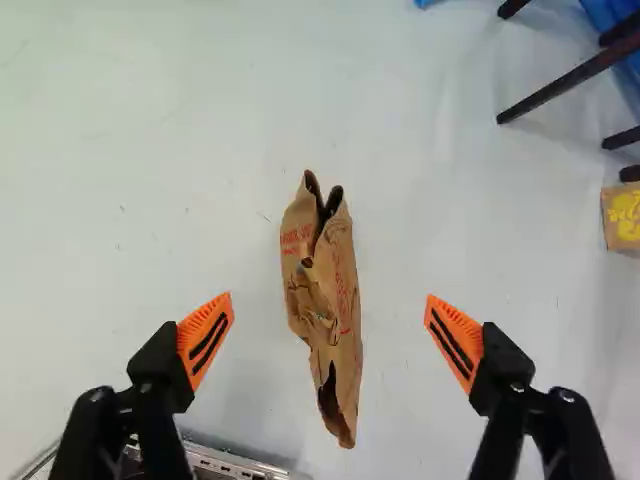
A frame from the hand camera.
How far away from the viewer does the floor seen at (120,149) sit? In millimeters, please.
Looks like 574 millimeters.
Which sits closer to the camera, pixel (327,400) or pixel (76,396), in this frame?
It looks like pixel (327,400) is nearer.
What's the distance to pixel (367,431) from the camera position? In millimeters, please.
Close to 674 millimeters.
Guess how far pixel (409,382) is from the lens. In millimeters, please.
692 millimeters, roughly.
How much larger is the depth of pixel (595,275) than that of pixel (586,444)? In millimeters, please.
Estimated 718 millimeters.
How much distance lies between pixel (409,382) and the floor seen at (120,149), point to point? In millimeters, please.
Just about 987 millimeters.
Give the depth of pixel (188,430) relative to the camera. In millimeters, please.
About 603 millimeters from the camera.
